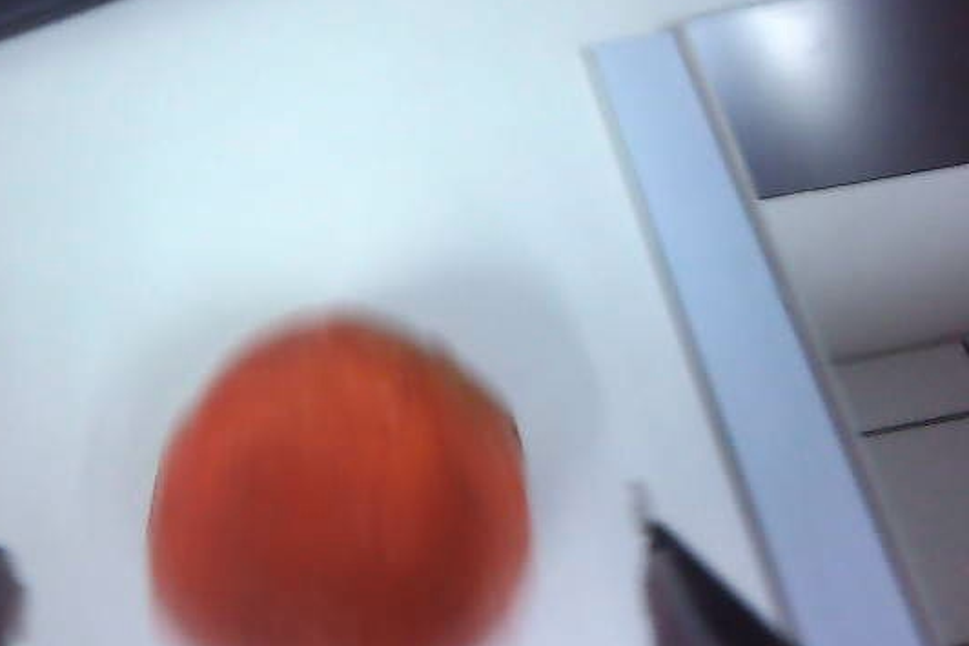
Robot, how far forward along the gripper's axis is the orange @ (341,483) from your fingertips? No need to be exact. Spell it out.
Thirty-eight millimetres
